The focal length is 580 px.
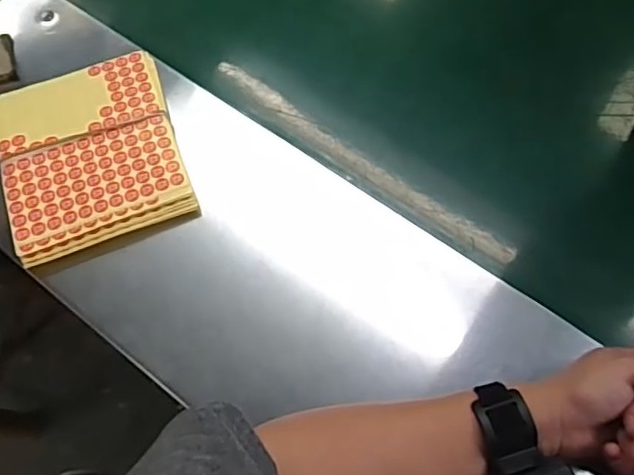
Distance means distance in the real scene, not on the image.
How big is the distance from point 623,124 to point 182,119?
4.251ft

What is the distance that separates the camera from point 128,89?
57.3 cm

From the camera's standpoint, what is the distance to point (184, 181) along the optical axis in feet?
1.75

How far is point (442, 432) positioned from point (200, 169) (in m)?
1.46

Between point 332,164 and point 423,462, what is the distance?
285mm

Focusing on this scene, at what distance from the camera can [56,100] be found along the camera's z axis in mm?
571

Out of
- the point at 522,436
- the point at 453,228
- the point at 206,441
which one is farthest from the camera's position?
the point at 453,228

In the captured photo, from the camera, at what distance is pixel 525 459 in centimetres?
40.6

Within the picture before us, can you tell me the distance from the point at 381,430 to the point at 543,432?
0.381ft

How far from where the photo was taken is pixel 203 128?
1.71 meters

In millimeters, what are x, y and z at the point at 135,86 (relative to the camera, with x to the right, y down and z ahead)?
(-179, -150, 574)

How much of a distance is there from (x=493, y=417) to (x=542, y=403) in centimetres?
3.8

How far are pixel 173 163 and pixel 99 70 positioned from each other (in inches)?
5.49

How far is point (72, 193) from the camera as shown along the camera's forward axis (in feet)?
1.74

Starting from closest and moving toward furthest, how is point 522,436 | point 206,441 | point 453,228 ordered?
point 206,441
point 522,436
point 453,228

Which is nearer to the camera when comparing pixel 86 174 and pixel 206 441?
pixel 206 441

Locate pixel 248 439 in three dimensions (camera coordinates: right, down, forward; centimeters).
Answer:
(-4.3, 12.6, 37.7)

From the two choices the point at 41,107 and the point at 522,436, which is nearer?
the point at 522,436

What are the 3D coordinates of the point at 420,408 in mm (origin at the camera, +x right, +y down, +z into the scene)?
(73, 119, 415)

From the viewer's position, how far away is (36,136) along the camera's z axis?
0.55 meters

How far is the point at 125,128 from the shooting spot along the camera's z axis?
553 mm

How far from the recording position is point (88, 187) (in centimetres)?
53.2
